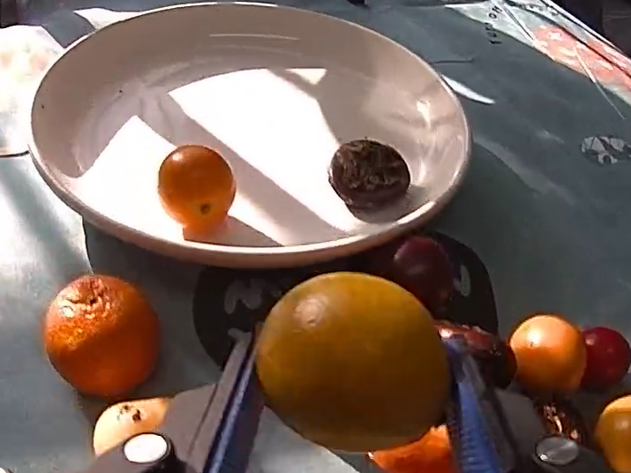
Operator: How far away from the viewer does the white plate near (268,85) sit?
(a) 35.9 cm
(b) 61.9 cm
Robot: (a)
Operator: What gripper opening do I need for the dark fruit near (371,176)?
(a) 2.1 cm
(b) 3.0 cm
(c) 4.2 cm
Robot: (c)
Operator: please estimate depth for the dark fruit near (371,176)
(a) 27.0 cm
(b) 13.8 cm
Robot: (a)
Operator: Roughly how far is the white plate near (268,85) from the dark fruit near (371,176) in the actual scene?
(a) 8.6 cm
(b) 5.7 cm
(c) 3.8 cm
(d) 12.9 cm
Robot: (d)
